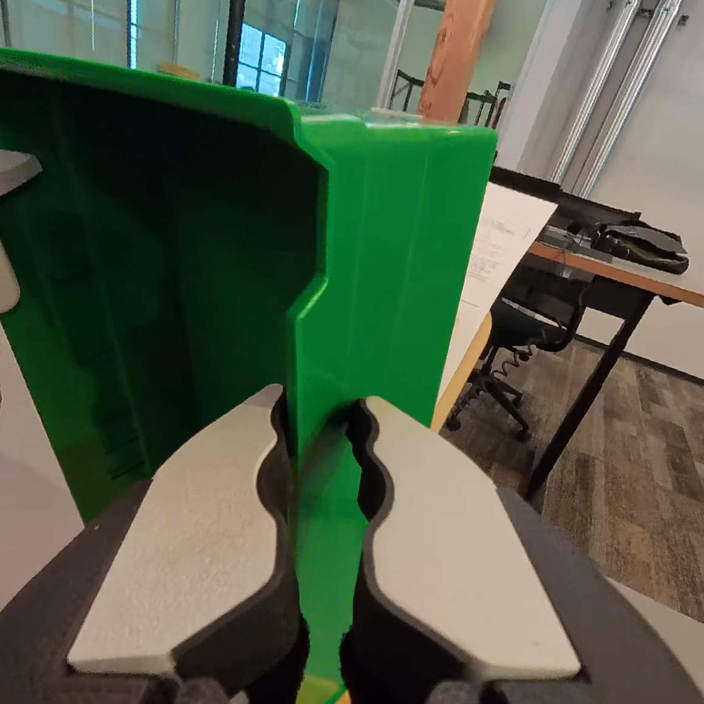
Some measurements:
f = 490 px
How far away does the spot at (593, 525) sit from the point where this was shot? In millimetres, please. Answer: 1969 mm.
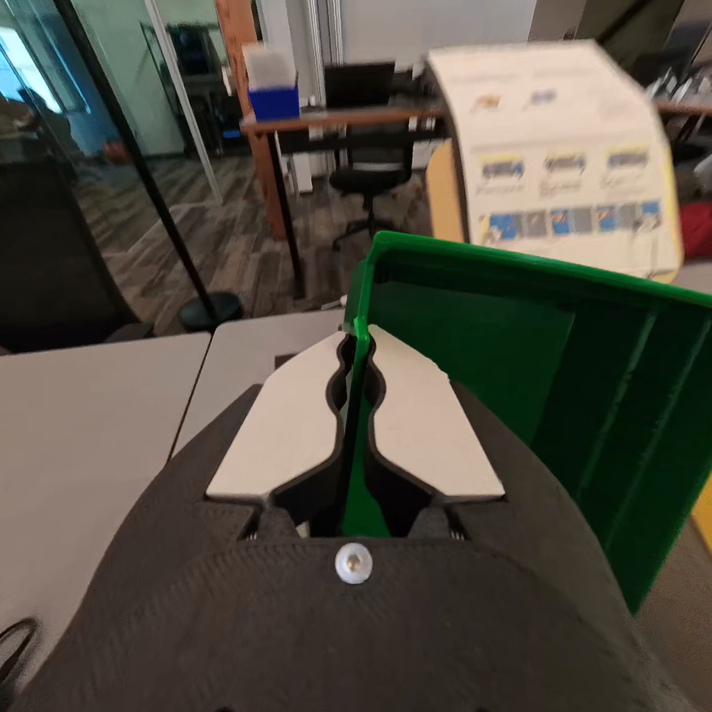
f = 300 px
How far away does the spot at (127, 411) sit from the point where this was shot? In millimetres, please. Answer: 519 mm.
